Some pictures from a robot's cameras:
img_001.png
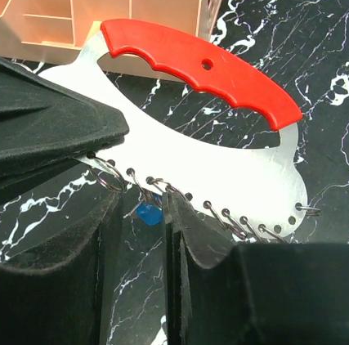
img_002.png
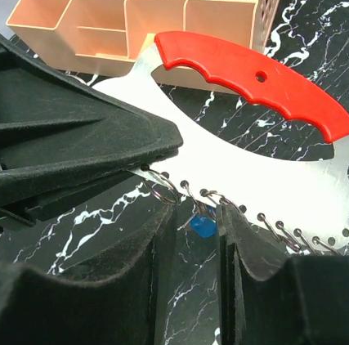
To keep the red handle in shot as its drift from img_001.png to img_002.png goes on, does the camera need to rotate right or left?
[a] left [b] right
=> b
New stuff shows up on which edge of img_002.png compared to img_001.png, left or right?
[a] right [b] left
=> b
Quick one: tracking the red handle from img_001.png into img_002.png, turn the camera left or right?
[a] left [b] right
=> b
